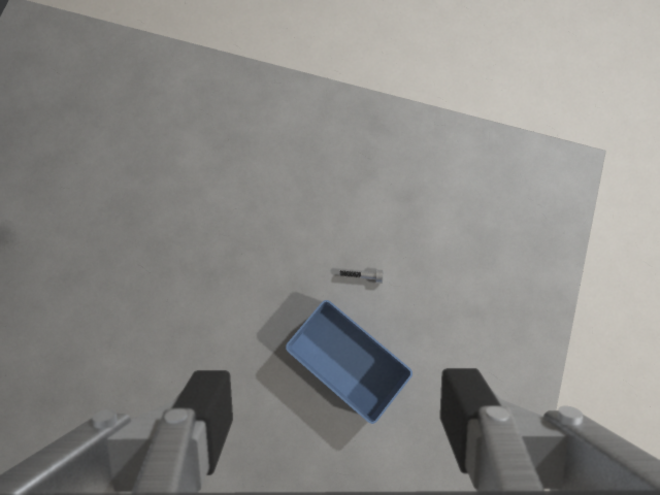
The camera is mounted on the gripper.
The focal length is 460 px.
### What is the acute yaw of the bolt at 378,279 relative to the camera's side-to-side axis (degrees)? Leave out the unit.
5

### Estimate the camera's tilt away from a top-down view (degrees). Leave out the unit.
13

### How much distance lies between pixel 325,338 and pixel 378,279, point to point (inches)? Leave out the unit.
3

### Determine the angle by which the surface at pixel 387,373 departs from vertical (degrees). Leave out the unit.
90

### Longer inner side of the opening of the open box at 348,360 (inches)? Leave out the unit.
4

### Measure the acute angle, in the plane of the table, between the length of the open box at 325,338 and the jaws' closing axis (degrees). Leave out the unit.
40

